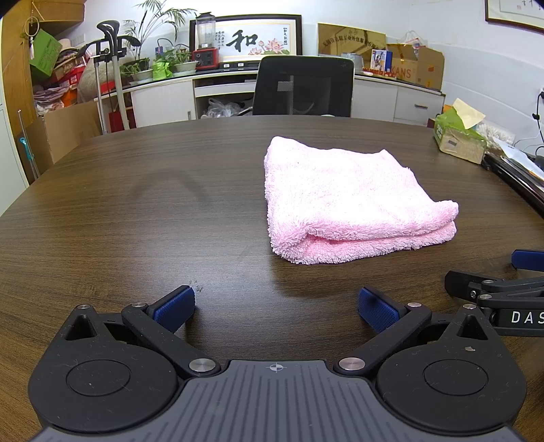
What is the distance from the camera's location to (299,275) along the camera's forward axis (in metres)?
0.17

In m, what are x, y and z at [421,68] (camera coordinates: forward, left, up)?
(1.217, -0.940, 1.061)

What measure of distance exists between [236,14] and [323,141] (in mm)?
1841

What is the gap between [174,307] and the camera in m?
0.11

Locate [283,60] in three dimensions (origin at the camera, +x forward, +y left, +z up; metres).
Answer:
(0.930, -0.024, 0.741)

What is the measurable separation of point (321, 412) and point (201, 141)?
40.1 cm

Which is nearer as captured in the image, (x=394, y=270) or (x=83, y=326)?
(x=83, y=326)

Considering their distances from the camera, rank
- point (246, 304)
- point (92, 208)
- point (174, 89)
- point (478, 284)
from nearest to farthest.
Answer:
point (478, 284) → point (246, 304) → point (92, 208) → point (174, 89)

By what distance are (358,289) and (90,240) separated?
0.23 meters

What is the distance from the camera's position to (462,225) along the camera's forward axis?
0.698ft

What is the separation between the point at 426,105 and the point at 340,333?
70.28 inches

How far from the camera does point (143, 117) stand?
1317 mm

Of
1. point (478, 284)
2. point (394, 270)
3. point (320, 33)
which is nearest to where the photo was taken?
point (478, 284)

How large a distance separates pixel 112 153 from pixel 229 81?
1211 millimetres

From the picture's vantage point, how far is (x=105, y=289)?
150 mm

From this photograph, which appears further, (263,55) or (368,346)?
(263,55)

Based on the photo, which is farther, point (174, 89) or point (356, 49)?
point (356, 49)

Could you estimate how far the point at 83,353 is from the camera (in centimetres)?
5.5

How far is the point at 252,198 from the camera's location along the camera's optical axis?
24.1cm

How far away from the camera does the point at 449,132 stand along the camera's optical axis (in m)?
0.36

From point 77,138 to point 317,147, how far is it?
160.6 cm

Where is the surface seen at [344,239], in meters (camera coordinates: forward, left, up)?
(0.165, -0.044, -0.006)

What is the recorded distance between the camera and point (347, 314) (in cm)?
14.2
